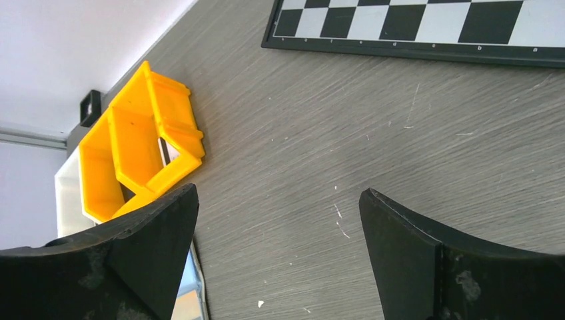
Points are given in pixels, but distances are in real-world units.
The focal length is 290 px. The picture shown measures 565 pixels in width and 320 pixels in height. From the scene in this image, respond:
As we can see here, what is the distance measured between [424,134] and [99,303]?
0.887ft

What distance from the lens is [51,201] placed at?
772 mm

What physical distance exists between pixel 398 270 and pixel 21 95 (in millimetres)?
882

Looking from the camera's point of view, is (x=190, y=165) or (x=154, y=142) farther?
(x=154, y=142)

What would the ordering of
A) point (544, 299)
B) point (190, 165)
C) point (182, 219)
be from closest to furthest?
point (544, 299)
point (182, 219)
point (190, 165)

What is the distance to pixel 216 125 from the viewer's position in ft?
1.435

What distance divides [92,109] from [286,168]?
59.1cm

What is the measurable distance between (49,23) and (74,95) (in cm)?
22.3

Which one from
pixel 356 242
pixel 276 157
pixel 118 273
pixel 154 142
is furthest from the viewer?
pixel 154 142

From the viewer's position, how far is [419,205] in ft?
0.857

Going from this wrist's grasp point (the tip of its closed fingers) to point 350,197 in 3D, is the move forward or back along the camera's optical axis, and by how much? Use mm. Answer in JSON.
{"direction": "forward", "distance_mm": 150}

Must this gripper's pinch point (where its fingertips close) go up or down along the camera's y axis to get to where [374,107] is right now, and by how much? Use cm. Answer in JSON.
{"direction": "up", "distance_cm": 7.2}

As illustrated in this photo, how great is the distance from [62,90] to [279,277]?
27.49 inches

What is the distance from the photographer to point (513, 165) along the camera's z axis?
0.226 m

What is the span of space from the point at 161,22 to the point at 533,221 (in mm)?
649

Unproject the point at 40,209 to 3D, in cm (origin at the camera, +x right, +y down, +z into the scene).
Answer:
(-63.8, 12.5, 74.5)

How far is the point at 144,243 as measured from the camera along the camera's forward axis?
0.304 feet

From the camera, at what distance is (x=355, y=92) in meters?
0.313

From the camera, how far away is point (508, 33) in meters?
0.222

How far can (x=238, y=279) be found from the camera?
0.373 metres

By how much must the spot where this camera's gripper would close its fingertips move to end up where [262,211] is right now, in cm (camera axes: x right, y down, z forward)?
(-2.5, 4.6, 21.6)

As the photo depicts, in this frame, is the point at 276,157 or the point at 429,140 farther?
the point at 276,157

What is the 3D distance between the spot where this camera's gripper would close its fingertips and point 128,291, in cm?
8.1

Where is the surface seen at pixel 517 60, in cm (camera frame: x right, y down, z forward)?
(17.8, -7.7, 21.8)

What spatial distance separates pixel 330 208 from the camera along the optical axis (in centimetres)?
31.1

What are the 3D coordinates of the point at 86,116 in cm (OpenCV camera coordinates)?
(-48.1, -10.9, 69.6)

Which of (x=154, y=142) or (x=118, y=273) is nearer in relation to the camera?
(x=118, y=273)
